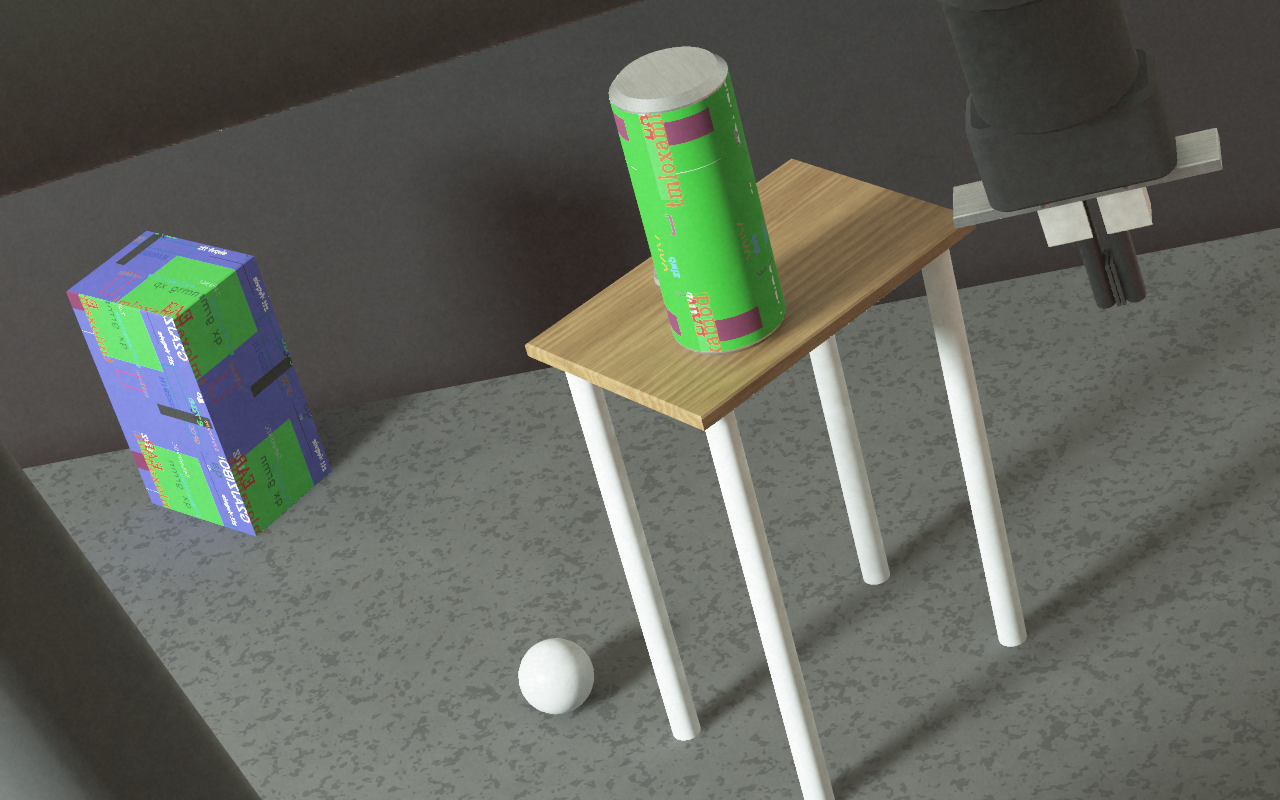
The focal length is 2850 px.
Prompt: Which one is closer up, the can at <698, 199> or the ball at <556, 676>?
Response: The can.

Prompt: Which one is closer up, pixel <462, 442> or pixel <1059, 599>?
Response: Pixel <1059, 599>.

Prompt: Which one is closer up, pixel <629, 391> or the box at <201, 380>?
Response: Pixel <629, 391>.

